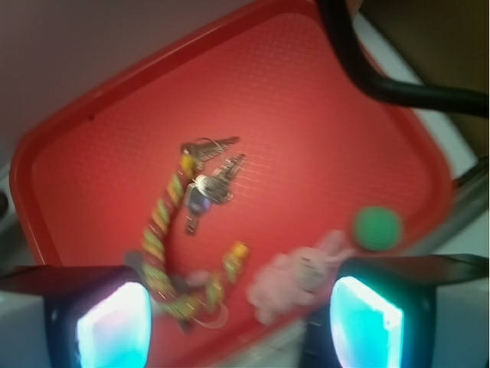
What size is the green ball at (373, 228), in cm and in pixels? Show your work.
Actual size ~ 4.2 cm
Edges: (354, 228), (402, 228)
Apparent size = 402 - 354 = 48 px
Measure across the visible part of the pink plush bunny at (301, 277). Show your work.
Actual size ~ 4.8 cm
Edges: (290, 253), (313, 303)
Apparent size = sqrt((313 - 290)**2 + (303 - 253)**2) = 55 px
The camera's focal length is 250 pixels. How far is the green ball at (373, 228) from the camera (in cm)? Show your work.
Depth = focal length * actual size / apparent size = 250 * 4.2 / 48 = 21.9 cm
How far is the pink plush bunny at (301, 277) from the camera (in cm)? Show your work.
Depth = focal length * actual size / apparent size = 250 * 4.8 / 55 = 21.8 cm
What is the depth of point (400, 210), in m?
0.24
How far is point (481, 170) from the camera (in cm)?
24.4
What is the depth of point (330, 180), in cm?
25.3
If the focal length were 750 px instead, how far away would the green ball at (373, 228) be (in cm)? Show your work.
Depth = focal length * actual size / apparent size = 750 * 4.2 / 48 = 65.6 cm
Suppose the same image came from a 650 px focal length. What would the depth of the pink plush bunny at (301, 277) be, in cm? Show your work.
Depth = focal length * actual size / apparent size = 650 * 4.8 / 55 = 56.7 cm
